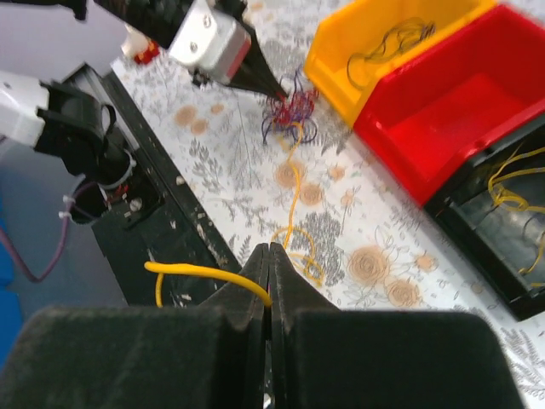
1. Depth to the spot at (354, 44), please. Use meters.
Roughly 0.429 meters from the viewpoint.
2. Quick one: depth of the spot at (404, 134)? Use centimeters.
Looks like 39.4 centimeters.
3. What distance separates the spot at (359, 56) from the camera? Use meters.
That's 0.447 meters.
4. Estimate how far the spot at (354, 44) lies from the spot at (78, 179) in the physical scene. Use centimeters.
It's about 47.3 centimeters.
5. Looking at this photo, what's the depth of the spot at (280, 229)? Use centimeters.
The depth is 39.5 centimeters.
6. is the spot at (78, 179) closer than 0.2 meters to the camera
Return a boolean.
False
